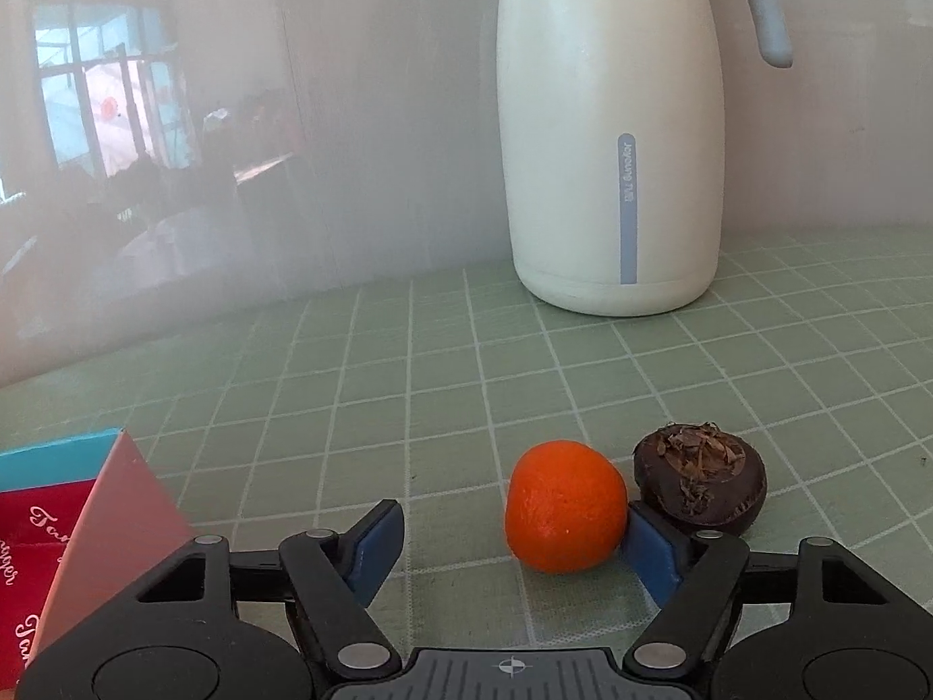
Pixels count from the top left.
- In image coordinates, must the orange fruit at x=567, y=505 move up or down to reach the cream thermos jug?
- Up
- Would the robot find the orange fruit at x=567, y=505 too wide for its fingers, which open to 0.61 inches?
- Yes
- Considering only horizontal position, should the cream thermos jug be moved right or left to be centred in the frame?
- Left
